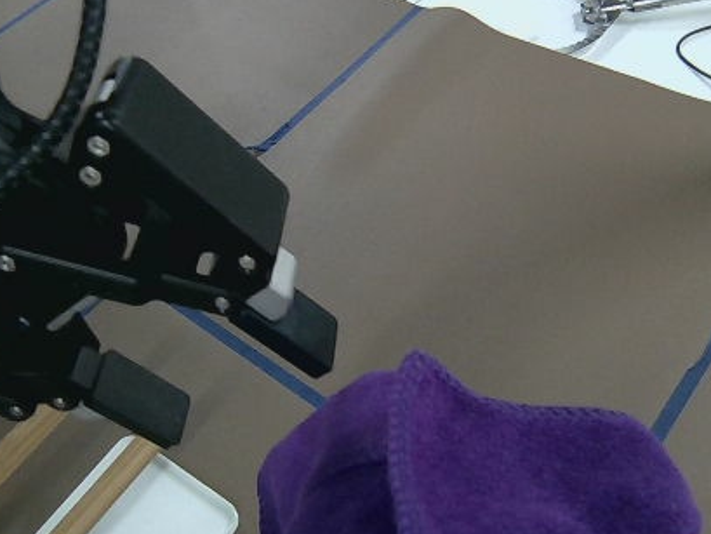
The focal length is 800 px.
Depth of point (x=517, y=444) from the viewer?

Maybe 18.5 cm.

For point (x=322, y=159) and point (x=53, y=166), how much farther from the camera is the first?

48.3 cm farther.

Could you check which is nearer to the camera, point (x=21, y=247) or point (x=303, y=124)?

Point (x=21, y=247), by the look of it.

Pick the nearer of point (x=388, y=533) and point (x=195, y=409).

Closer: point (x=388, y=533)

